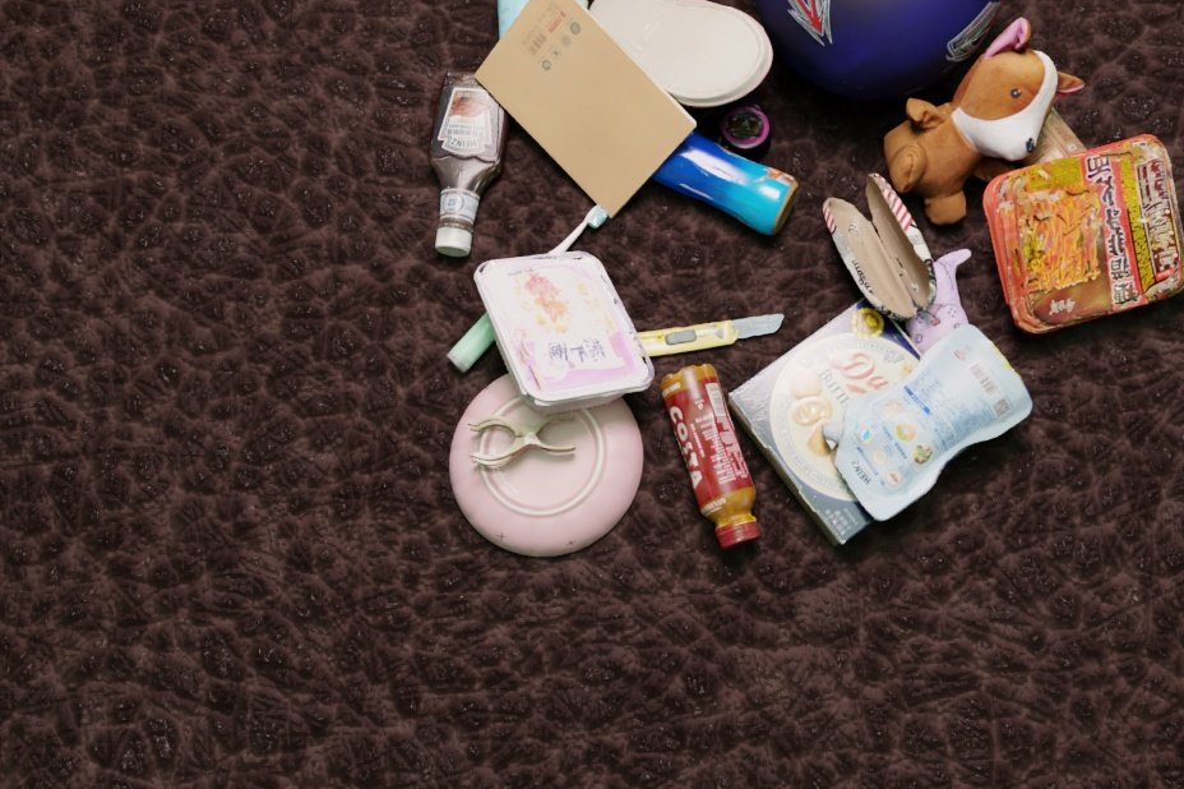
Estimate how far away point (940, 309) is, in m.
1.155
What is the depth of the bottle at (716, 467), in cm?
113.0
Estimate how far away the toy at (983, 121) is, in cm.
115.3
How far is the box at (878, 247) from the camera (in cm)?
116.3
